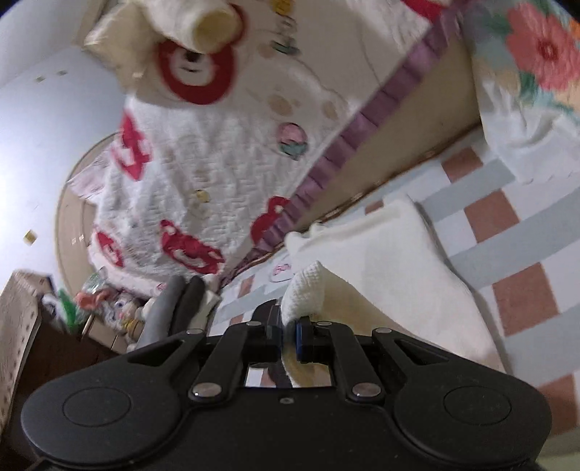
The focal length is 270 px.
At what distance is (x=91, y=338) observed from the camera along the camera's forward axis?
1072mm

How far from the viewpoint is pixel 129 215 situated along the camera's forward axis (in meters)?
0.84

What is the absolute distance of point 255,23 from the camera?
0.35 metres

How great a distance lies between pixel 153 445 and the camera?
0.126 feet

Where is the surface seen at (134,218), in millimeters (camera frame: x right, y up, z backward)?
(-527, 111, -841)

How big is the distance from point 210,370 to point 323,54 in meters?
0.49

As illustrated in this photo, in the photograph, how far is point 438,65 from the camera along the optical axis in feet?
1.08

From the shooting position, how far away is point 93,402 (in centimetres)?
4.5

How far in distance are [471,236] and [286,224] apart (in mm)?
469

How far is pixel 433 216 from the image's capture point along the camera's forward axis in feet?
1.27

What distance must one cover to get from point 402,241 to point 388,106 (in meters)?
0.24

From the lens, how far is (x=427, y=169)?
45.6cm

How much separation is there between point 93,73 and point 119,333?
8.013ft

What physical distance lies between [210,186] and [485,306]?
2.087ft

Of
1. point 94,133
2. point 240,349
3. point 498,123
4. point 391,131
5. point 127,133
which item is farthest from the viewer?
point 94,133

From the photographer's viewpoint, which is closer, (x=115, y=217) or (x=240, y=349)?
(x=240, y=349)

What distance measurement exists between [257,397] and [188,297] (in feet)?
2.75

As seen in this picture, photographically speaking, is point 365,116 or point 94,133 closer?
point 365,116

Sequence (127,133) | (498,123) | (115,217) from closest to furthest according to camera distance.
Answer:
1. (498,123)
2. (127,133)
3. (115,217)

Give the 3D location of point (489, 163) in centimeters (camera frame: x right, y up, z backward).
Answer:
(33.7, 14.3, -33.3)

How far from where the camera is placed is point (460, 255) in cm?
31.2

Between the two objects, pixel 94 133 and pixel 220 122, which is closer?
pixel 220 122

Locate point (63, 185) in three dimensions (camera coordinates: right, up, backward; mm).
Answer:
(-1581, 462, -1412)
